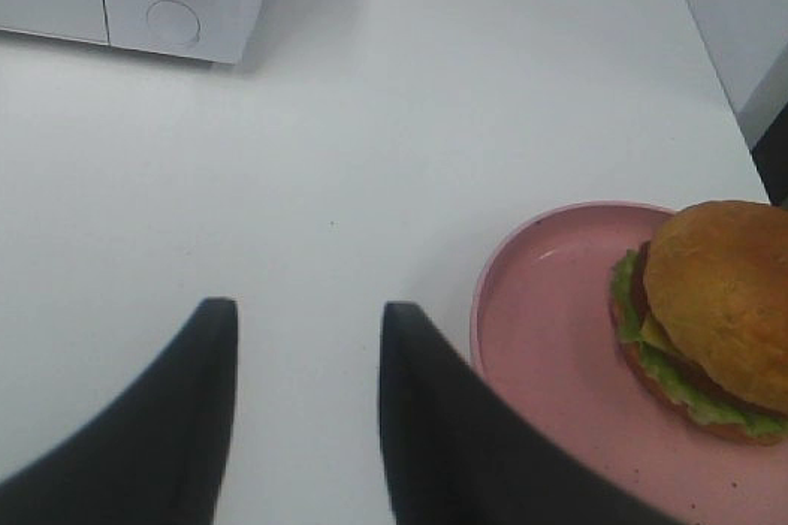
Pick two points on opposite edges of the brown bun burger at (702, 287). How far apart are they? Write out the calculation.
Actual span ≈ 10.3 cm
Opposite edges: (702, 204), (702, 427)
Span in pixels = 427 - 204 = 223 px
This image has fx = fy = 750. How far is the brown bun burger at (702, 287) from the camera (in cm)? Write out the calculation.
Distance from the camera = focal length × actual span / span in pixels = 750 × 10.3 / 223 = 34.6 cm
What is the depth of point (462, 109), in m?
0.517
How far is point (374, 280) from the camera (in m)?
0.415
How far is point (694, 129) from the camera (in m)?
0.519
